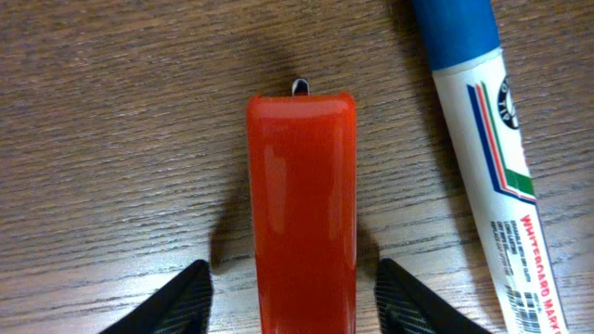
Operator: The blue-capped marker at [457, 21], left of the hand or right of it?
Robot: right
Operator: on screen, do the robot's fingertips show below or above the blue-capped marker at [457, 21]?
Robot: below
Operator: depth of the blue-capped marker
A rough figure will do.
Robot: 7cm
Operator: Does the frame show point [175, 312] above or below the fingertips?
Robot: below
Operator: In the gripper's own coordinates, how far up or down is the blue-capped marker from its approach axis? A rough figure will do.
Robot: 7cm up
